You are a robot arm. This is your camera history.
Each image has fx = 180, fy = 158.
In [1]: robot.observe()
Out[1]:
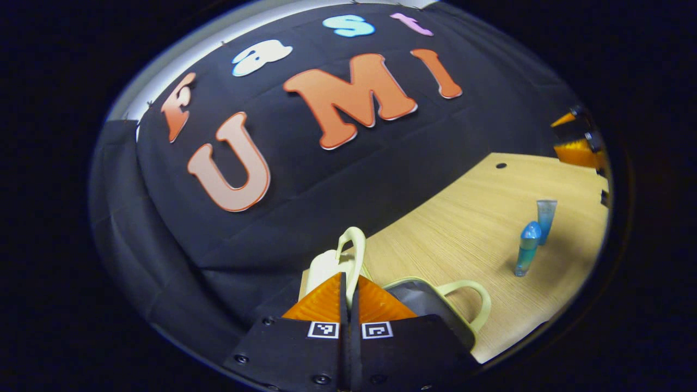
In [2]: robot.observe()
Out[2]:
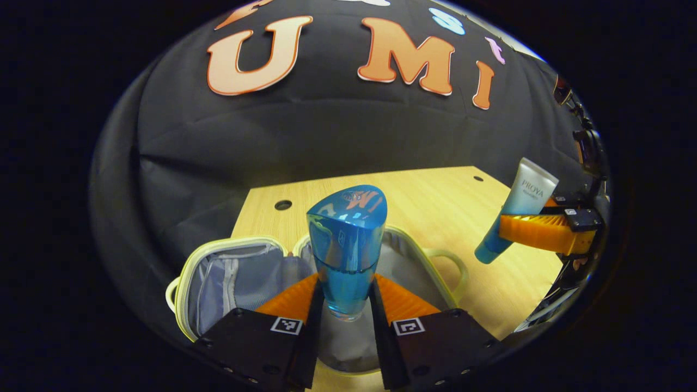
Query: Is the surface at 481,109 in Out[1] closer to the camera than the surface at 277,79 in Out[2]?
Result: No.
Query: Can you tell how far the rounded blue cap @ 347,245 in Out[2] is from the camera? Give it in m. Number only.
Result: 0.078
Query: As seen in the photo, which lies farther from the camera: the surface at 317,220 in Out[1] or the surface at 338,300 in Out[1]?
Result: surface at 317,220 in Out[1]
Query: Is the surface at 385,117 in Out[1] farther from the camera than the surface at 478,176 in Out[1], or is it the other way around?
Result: surface at 478,176 in Out[1]
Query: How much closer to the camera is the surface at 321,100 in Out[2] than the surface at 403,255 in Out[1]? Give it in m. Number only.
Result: 0.095
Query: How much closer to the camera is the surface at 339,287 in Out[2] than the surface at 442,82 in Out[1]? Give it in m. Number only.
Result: 0.415
